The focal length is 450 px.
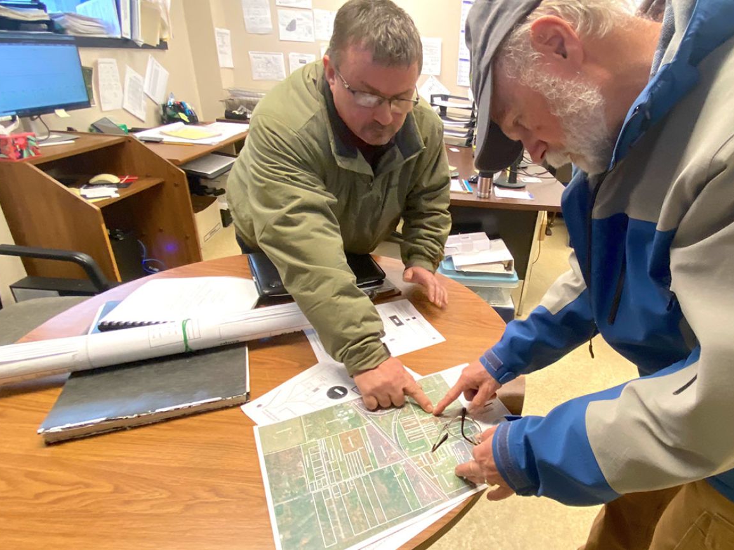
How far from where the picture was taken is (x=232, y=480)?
2.21 ft

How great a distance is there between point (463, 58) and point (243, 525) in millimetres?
3522

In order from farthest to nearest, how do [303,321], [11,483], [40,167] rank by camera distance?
1. [40,167]
2. [303,321]
3. [11,483]

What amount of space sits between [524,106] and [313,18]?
3.31 metres

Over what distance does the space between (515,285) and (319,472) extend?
5.07 feet

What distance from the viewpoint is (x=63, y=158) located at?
230 centimetres

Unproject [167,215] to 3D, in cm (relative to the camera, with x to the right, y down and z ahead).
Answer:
(-108, -32, 247)

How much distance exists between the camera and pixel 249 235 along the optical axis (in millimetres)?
1301

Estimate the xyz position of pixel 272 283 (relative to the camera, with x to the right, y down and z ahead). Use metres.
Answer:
(-0.23, 0.02, 1.11)

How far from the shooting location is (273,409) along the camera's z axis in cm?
81

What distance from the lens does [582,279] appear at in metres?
0.84

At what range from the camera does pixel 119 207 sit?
2.57 meters

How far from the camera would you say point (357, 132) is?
1087 millimetres

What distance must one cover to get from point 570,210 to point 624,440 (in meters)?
0.36

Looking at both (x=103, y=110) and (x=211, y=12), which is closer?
(x=103, y=110)

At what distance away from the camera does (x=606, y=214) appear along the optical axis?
658mm

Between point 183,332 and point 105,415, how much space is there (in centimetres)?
20

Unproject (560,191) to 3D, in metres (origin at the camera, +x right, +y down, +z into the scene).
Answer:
(0.92, -0.40, 2.14)

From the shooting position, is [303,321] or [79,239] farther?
[79,239]

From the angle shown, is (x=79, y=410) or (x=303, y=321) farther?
(x=303, y=321)

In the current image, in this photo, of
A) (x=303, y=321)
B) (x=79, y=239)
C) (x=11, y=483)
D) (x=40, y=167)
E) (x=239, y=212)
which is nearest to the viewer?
(x=11, y=483)

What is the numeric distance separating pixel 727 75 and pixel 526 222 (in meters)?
1.77

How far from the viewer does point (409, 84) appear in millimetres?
998
